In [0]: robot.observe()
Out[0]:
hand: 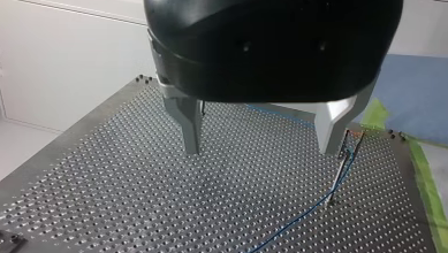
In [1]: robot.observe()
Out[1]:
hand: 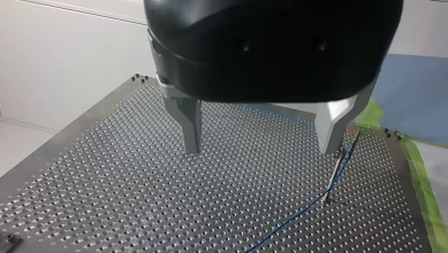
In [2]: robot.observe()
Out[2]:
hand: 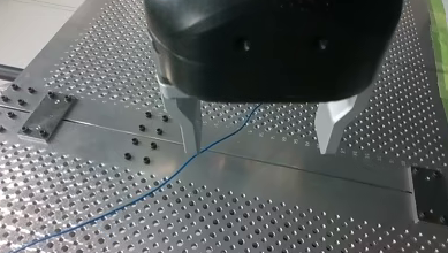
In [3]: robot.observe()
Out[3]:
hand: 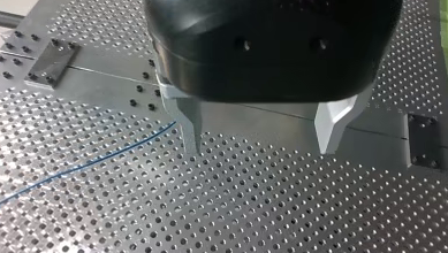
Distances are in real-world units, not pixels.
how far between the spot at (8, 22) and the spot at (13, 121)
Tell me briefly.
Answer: Estimated: 0.266m.
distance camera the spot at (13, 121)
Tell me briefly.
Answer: Estimated at 0.533m.
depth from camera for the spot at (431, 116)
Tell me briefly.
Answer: Roughly 0.590m from the viewpoint.
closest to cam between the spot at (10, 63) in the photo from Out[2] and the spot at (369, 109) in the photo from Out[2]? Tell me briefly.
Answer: the spot at (369, 109) in the photo from Out[2]
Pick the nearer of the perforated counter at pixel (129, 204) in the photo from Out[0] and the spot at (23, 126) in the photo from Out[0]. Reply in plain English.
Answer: Looks like the perforated counter at pixel (129, 204) in the photo from Out[0].
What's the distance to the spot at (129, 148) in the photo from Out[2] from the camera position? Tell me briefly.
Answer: 0.558m from the camera.
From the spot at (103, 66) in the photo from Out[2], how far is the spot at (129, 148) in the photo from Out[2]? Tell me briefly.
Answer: Best guess: 0.205m.
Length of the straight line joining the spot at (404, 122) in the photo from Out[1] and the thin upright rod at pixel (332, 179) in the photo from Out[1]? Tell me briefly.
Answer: It comes to 0.599m.
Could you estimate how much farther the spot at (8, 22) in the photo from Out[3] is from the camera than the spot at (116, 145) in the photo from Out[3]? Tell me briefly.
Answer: Around 0.167m deeper.
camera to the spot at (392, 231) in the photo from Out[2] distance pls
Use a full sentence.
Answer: The camera is 0.493m from the spot at (392, 231) in the photo from Out[2].
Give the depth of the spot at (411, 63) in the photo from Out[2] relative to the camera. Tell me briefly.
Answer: About 0.744m.
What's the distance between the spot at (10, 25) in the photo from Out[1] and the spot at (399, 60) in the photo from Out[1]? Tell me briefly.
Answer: About 1.735m apart.
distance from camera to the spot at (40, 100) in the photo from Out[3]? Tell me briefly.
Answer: Somewhere near 0.556m.
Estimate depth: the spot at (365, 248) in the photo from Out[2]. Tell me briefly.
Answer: Depth: 0.476m.
